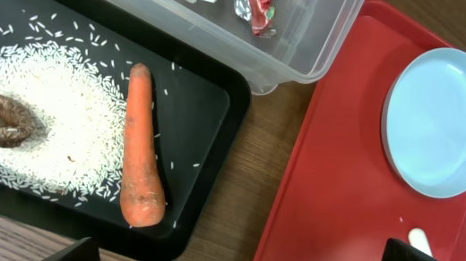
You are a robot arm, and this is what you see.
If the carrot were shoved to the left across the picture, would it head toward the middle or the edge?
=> the edge
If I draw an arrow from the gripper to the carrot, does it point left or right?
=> left
